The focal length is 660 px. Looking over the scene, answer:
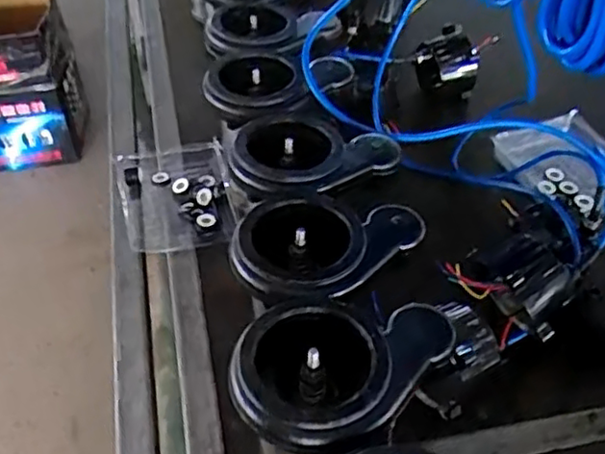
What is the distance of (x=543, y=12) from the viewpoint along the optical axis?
1.583 feet

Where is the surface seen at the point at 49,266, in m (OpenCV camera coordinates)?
(-0.785, 0.124, 2.036)

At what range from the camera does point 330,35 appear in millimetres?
880

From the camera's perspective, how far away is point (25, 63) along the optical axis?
6.153 feet

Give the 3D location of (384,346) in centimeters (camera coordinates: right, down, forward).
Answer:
(6.0, 8.8, 48.6)

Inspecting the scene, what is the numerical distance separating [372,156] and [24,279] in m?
1.65

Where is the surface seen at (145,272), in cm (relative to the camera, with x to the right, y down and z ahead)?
(-18.8, 5.5, 78.8)

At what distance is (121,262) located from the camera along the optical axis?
0.81m

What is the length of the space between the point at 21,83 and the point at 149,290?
1.39 m

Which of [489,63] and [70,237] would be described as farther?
[70,237]

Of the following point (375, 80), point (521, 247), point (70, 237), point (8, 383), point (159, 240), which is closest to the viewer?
point (521, 247)

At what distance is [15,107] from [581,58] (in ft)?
5.94

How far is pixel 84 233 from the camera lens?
6.769 feet

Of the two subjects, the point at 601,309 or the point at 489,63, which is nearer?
the point at 601,309

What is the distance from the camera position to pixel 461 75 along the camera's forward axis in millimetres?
1024

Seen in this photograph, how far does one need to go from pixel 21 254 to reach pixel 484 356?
1760mm

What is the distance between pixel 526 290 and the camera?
66.6 cm

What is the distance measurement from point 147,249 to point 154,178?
13.6 centimetres

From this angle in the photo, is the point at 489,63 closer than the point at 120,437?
No

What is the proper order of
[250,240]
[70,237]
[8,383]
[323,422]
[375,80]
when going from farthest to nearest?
[70,237] → [8,383] → [375,80] → [250,240] → [323,422]

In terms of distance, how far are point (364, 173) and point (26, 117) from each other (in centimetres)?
162.5

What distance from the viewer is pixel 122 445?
2.033 feet

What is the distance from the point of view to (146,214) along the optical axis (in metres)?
0.87
